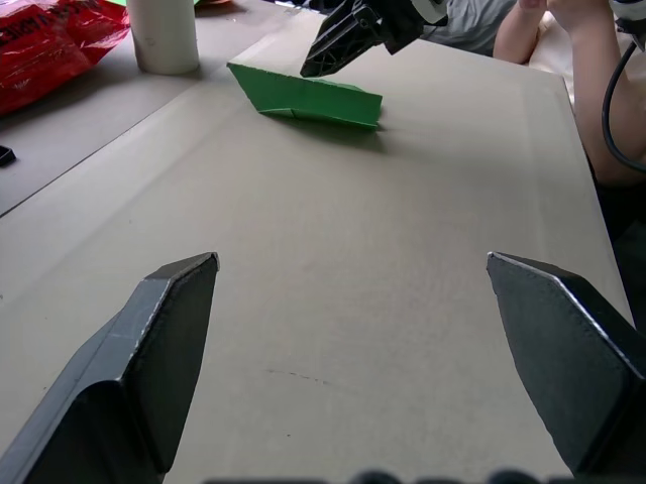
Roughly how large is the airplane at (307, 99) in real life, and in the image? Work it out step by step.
Actual span: about 12.9 cm
Endpoints: (239, 84), (380, 116)
Span in the image = sqrt((380 - 239)^2 + (116 - 84)^2) = 145 px
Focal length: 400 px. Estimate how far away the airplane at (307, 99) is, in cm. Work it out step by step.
Distance from the camera = focal length * actual span / span in the image = 400 * 12.9 / 145 = 35.6 cm
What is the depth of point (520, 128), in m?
0.418
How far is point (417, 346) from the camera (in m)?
0.212
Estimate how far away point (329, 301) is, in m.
0.230
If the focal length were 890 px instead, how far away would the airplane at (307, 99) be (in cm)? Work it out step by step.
Distance from the camera = focal length * actual span / span in the image = 890 * 12.9 / 145 = 79.2 cm
